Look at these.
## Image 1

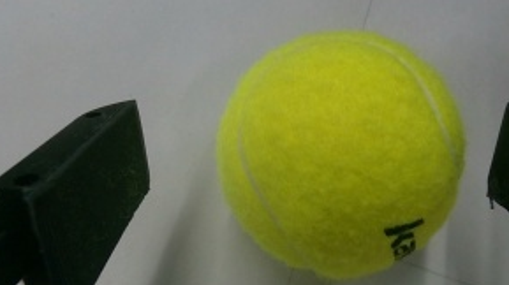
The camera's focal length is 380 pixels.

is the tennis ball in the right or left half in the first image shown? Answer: Right.
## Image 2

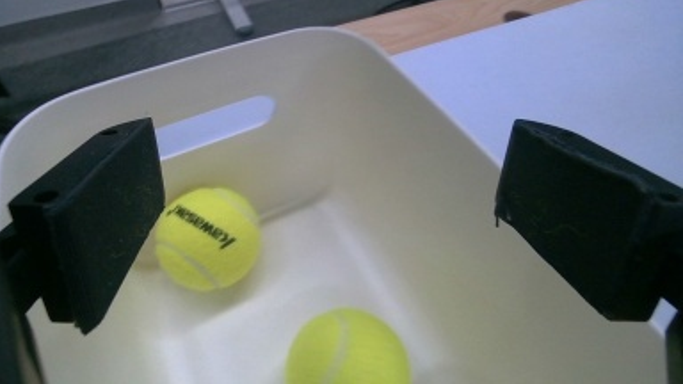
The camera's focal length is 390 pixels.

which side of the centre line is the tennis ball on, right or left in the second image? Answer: Left.
